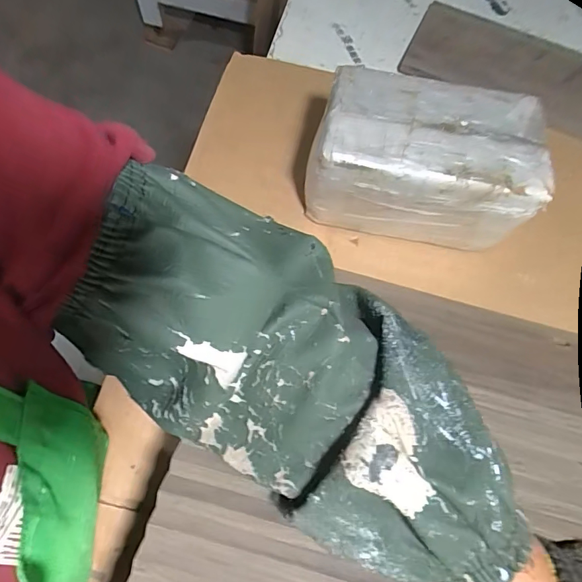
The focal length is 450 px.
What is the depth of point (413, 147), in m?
0.388
